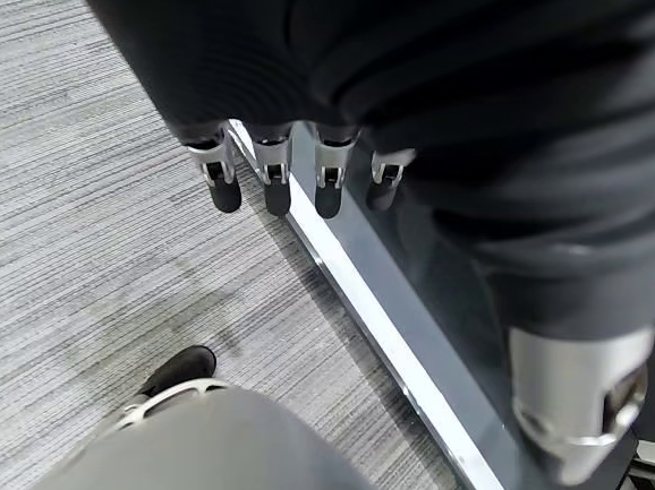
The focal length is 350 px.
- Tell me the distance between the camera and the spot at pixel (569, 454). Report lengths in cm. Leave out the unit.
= 12.2
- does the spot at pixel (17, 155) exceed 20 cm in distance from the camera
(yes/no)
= yes
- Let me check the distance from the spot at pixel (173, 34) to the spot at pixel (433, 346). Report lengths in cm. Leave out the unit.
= 53.6
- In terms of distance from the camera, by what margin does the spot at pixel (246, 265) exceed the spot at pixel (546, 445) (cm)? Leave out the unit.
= 49.1
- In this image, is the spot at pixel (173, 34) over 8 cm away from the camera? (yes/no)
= no
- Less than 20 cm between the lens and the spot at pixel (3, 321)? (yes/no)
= no
